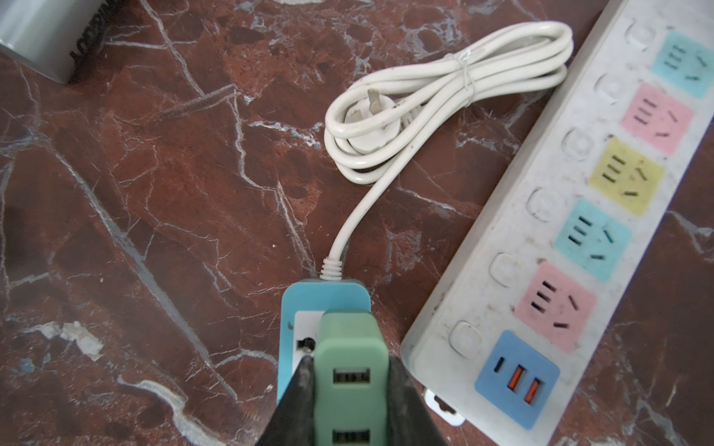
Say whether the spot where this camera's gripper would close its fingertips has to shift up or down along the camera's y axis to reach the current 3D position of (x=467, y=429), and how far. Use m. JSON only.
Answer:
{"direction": "down", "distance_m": 0.068}

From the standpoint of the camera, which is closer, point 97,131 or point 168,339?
point 168,339

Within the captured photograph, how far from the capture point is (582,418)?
15.5 centimetres

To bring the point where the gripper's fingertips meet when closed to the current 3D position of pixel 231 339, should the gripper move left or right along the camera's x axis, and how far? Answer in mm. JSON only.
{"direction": "left", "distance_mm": 74}

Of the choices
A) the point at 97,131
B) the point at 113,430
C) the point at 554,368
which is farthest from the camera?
the point at 97,131

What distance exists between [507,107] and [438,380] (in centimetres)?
18.1

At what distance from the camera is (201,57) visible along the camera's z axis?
19.5 centimetres

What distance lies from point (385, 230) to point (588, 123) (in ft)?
0.446

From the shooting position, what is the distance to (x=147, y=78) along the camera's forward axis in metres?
0.193

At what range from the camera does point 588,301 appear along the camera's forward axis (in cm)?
13.6

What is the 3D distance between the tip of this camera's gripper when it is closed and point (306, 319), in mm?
44

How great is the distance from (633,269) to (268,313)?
214 mm

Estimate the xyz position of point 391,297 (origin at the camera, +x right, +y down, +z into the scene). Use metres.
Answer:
(0.029, 0.045, 0.166)

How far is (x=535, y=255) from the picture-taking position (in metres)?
0.140

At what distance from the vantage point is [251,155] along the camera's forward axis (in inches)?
7.19

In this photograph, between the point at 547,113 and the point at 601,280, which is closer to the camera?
the point at 601,280

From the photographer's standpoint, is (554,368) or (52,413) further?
(52,413)

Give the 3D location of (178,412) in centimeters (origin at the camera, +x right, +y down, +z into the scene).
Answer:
(-10.6, 11.1, 15.8)

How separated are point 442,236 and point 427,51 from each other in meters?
0.135

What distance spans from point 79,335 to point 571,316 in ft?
0.984

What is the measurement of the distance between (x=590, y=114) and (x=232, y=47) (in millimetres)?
250

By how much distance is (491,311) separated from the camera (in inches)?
5.36

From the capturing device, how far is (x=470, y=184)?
178 millimetres

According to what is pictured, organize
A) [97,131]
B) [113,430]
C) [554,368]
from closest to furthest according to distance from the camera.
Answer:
[554,368] → [113,430] → [97,131]

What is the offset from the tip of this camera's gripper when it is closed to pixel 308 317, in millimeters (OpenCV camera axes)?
(-20, -5, 39)

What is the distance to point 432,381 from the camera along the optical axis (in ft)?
0.430

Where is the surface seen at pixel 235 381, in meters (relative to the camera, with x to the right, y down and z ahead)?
(-0.071, 0.094, 0.160)
